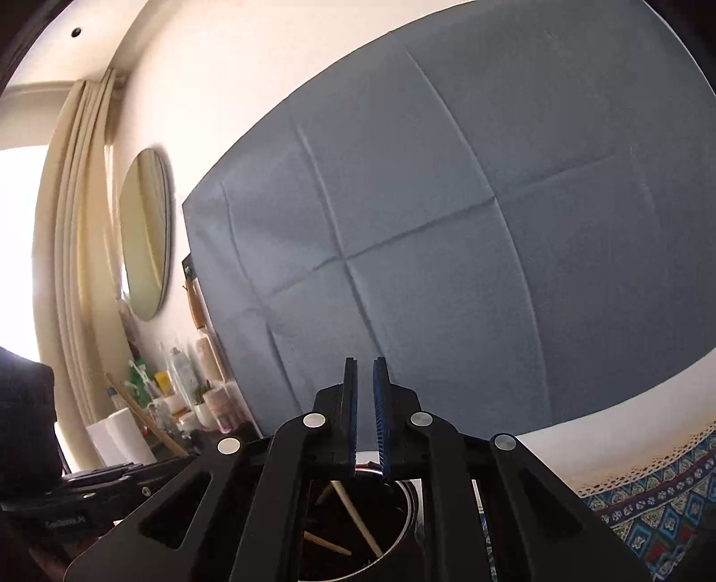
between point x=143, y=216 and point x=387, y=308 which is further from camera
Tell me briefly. Point x=143, y=216 lies farther out.
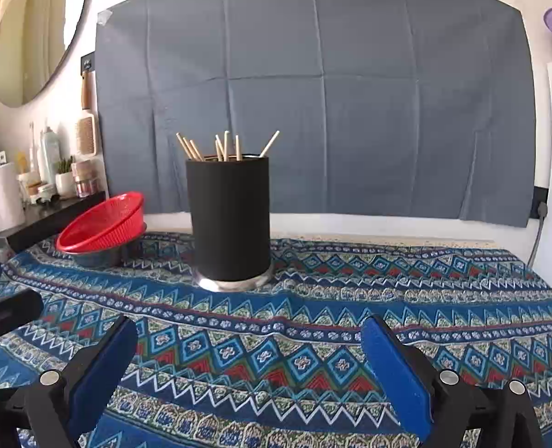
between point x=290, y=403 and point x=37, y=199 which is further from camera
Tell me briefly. Point x=37, y=199 lies farther out.
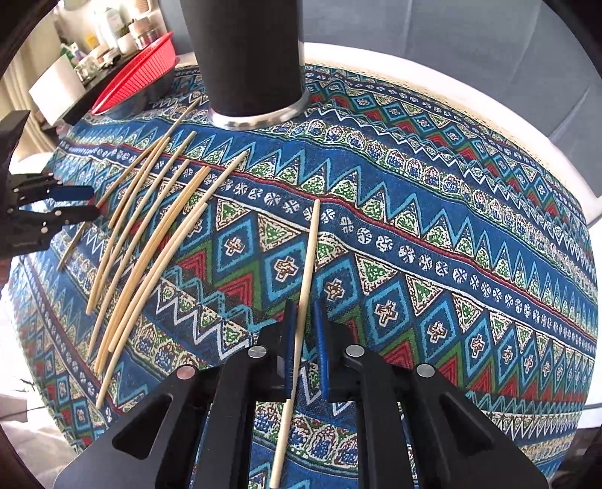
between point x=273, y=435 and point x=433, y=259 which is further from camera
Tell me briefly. Point x=433, y=259 lies farther out.
